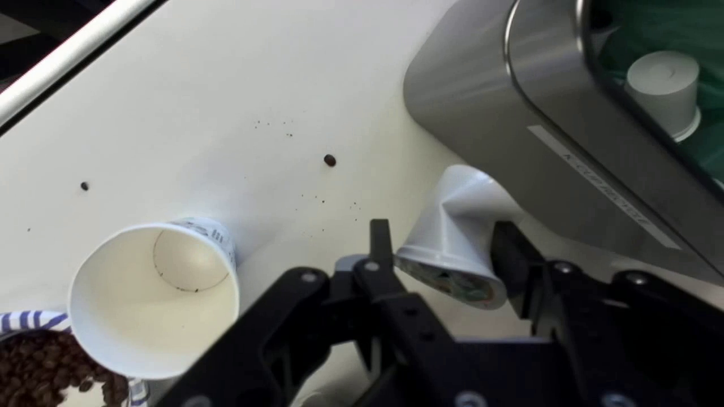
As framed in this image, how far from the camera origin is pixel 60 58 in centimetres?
30.2

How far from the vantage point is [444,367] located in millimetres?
77

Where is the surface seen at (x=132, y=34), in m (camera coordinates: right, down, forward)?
(-0.172, -0.126, 0.306)

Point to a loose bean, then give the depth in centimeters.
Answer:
(329, 160), 34.4 centimeters

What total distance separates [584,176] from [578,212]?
0.251 feet

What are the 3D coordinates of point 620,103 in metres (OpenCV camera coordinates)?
(0.096, -0.038, 0.156)

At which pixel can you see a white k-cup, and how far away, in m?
(450, 220), 0.156 m

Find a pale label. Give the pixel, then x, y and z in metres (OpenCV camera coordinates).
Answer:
[602,186], at (0.130, -0.010, 0.228)

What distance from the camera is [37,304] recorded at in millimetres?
317

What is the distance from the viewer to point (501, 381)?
84 millimetres

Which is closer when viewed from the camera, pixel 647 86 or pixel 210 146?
pixel 647 86

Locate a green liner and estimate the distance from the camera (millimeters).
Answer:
(690, 34), 240 millimeters

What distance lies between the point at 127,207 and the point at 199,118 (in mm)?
88

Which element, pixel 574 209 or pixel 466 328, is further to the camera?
pixel 466 328

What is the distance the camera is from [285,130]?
0.336 meters

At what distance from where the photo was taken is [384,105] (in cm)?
35.0

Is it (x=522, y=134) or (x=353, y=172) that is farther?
(x=353, y=172)

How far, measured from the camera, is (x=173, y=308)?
0.983 feet

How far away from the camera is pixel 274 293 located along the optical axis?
111 millimetres

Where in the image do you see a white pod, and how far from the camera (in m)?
(664, 90), 0.254 m

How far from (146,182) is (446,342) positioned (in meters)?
0.303

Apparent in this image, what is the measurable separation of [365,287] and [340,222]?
0.243 m
